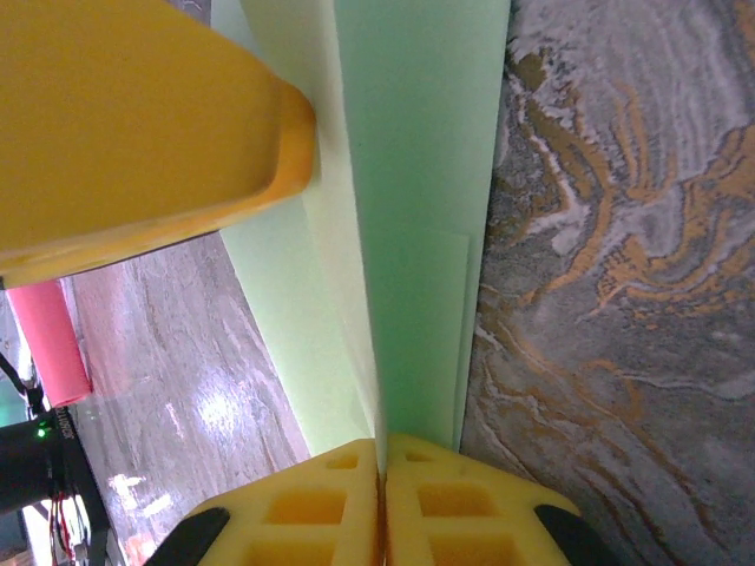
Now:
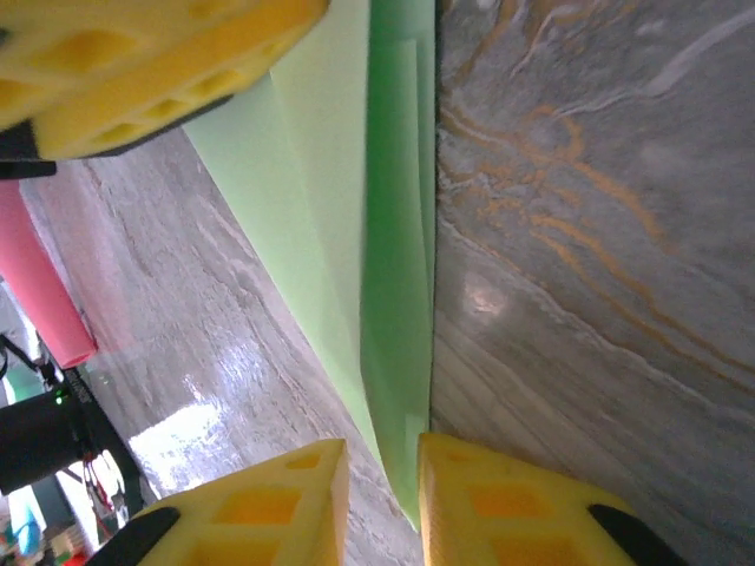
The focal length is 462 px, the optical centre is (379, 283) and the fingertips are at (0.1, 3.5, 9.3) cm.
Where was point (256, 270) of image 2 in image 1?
[277, 389]
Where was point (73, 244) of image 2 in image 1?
[89, 286]
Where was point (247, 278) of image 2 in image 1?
[266, 392]
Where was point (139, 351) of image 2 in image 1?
[136, 412]
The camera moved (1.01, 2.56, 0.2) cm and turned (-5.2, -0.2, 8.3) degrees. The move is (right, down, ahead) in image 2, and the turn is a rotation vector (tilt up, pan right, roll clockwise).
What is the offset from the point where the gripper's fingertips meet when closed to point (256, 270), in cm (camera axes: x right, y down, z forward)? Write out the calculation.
Match in image 1: (277, 389)
Lens distortion: small
Without the rotation = (277, 389) rotated by (5.2, 0.2, -8.3) degrees = (294, 359)
Shift in y = 359 − 270 = 89 px
Pixels from centre = 359 − 283 = 76 px
Depth = (focal length × move down − pixels from centre × move ahead) / shift = (462 × 2.56 − 76 × 0.2) / 89 = (1182.72 − 15.2) / 89 = 1167.52 / 89 = 13.1 cm
Right of the camera = (x − centre x) × depth / focal length = (256 − 379) × 13.1 / 462 = -3.5 cm
Down from the camera = (y − centre y) × depth / focal length = (270 − 283) × 13.1 / 462 = -0.4 cm
From the fingertips = (right, down, depth) − fingertips = (-3.5, -0.4, 13.1) − (0.1, 3.5, 9.3) = (-3.6, -3.9, 3.8) cm
Between the fingers? no
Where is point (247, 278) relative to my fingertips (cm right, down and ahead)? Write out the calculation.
Match in image 1: (266, 392)
Lens distortion: small
Without the rotation = (266, 392) rotated by (5.2, 0.2, -8.3) degrees = (283, 363)
Shift in y = 363 − 278 = 85 px
Pixels from centre = 363 − 283 = 80 px
Depth = (focal length × move down − pixels from centre × move ahead) / shift = (462 × 2.56 − 80 × 0.2) / 85 = (1182.72 − 16) / 85 = 1166.72 / 85 = 13.7 cm
Right of the camera = (x − centre x) × depth / focal length = (247 − 379) × 13.7 / 462 = -3.9 cm
Down from the camera = (y − centre y) × depth / focal length = (278 − 283) × 13.7 / 462 = -0.1 cm
From the fingertips = (right, down, depth) − fingertips = (-3.9, -0.1, 13.7) − (0.1, 3.5, 9.3) = (-4.0, -3.6, 4.4) cm
Between the fingers? no
